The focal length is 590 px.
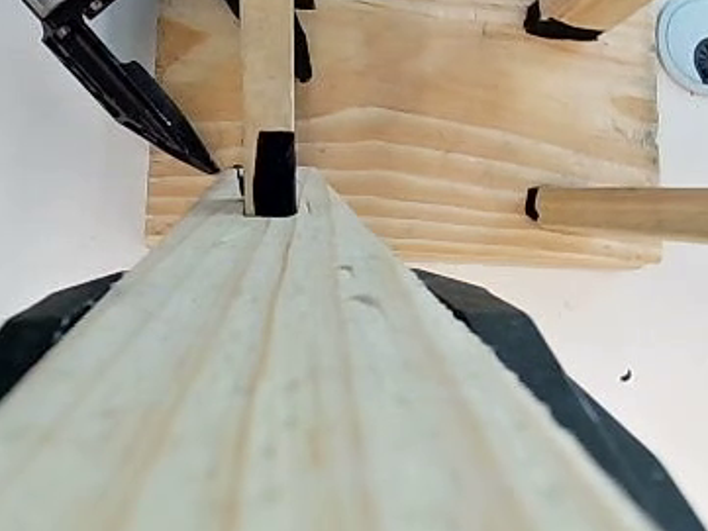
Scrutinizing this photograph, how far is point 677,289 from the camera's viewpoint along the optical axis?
1.041 feet

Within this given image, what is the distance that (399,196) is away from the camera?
0.887 feet

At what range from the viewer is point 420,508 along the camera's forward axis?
0.161ft

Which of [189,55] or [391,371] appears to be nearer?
[391,371]

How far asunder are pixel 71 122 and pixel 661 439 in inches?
12.18

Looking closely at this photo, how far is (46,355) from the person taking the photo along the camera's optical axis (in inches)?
2.56

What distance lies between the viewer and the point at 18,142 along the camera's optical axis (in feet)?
0.782

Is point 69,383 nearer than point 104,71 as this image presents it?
Yes

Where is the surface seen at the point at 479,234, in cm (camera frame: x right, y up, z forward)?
(5.5, 1.4, 28.1)

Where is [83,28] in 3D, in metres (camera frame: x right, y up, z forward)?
(-0.092, 0.081, 0.192)

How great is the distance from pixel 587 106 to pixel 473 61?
0.060m

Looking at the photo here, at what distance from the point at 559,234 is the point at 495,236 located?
31 mm

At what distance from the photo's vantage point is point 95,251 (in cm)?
24.4

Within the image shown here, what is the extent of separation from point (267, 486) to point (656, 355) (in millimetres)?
301

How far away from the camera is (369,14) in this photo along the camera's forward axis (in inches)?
10.99

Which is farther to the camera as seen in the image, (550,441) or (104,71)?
(104,71)

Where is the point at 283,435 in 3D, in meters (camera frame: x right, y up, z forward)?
(-0.007, -0.016, 0.056)

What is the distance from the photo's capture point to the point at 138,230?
0.818 ft

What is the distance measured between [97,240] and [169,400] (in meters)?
0.208

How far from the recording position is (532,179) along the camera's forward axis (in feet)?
0.956

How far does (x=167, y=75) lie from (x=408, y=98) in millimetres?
108

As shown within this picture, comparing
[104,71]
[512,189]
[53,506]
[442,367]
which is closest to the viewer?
[53,506]

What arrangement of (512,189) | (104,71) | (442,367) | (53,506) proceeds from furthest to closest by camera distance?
(512,189)
(104,71)
(442,367)
(53,506)
